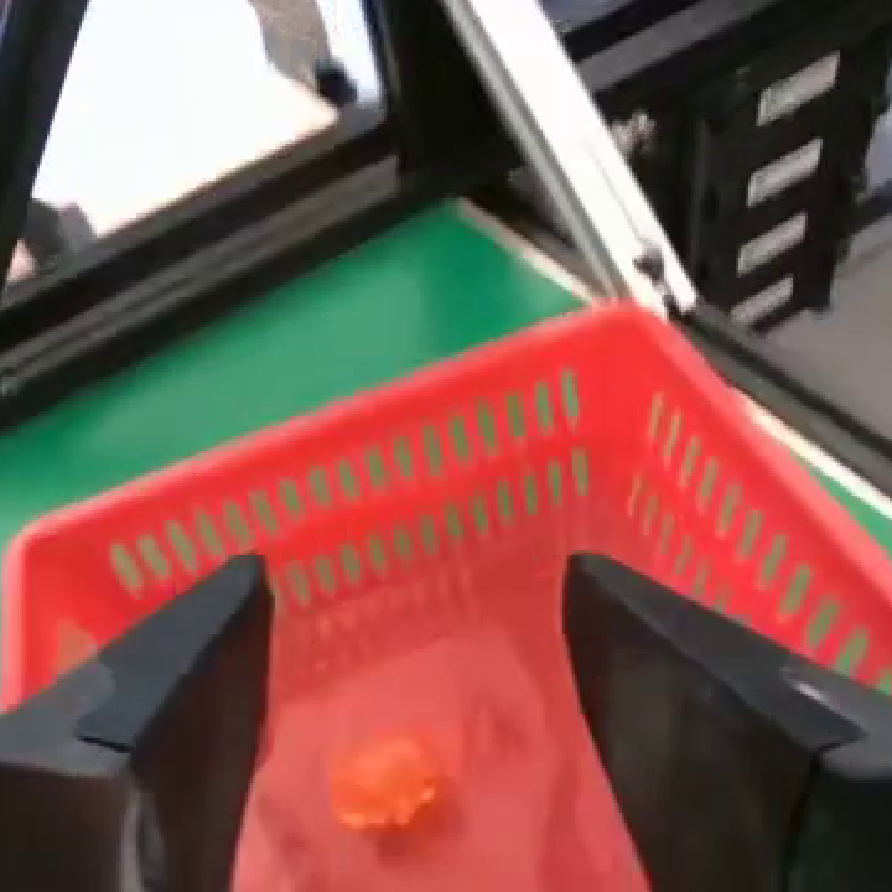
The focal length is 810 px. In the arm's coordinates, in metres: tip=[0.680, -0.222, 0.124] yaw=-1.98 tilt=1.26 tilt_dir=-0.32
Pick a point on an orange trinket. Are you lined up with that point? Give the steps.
Orange trinket: pixel (385, 786)
Going straight down, the gripper lands at: (500, 848)
Offset right in the picture ≈ -0.020 m
Offset up in the picture ≈ 0.011 m
Picture right, in the arm's axes = (cos(yaw), sin(yaw)) = (cos(-1.98), sin(-1.98)) = (-0.398, -0.917)
Picture up, in the arm's axes = (-sin(yaw), cos(yaw)) = (0.917, -0.398)
Move = offset right · picture right + offset up · picture up = -0.020 · (-0.398, -0.917) + 0.011 · (0.917, -0.398) = (0.018, 0.014) m
Target = tip + move = (0.680, -0.222) + (0.018, 0.014) = (0.698, -0.208) m
Length of the move = √(0.018² + 0.014²) = 0.023 m
Lined up (within 0.02 m)? 0.023 ≥ 0.02, so no
